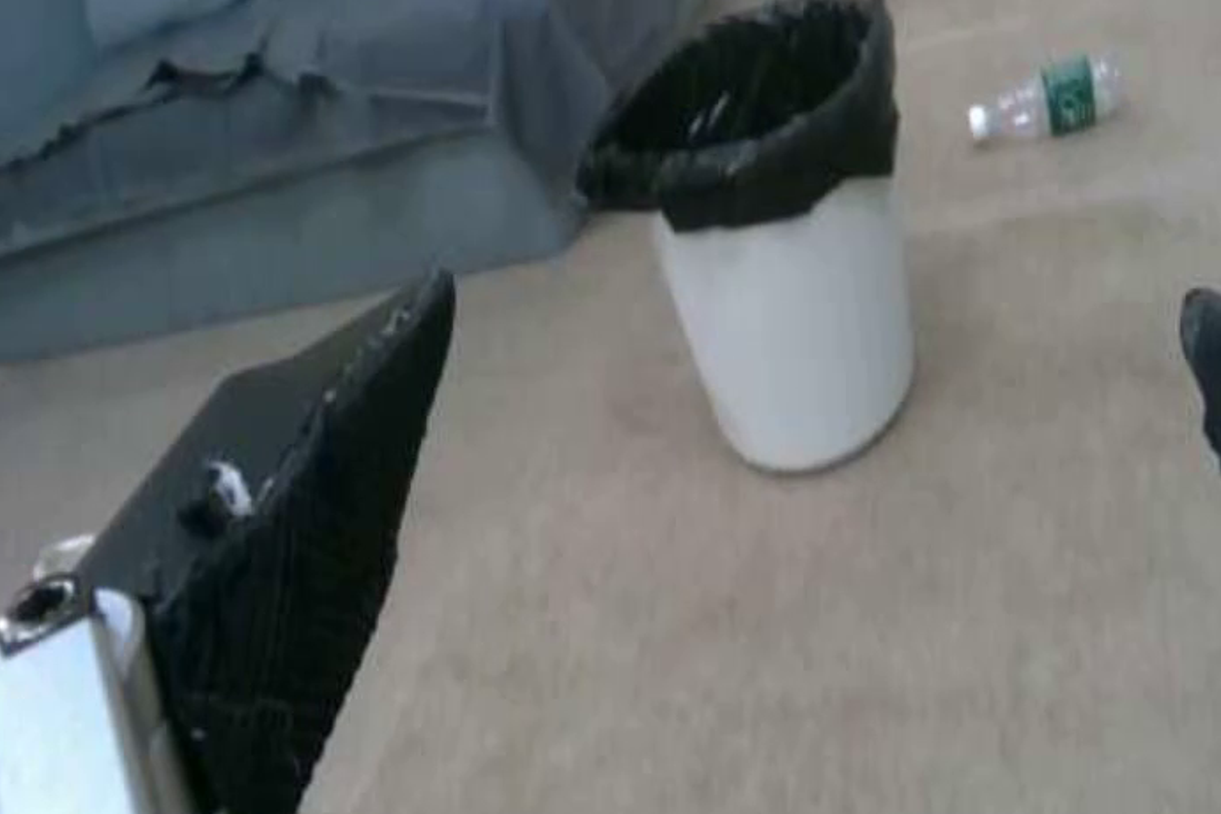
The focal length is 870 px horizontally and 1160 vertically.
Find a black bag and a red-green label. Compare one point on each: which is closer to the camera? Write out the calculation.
Black bag: at (761, 142), depth ≈ 60.9 cm
Red-green label: at (1069, 84), depth ≈ 96.9 cm
Depths: 60.9 < 96.9
Closer to the camera: black bag
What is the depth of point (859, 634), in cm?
62.2
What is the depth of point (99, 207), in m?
1.336
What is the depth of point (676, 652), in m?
0.664
